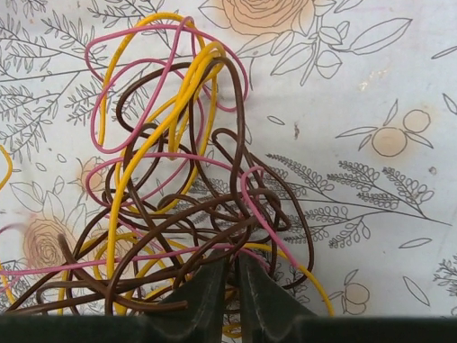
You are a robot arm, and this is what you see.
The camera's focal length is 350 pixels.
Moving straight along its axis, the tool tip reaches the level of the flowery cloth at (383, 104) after 2.9 cm.
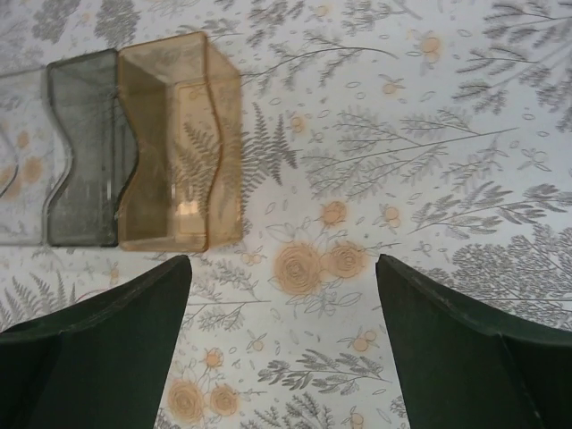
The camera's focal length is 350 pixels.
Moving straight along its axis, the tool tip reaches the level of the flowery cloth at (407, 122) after 14.8 cm.
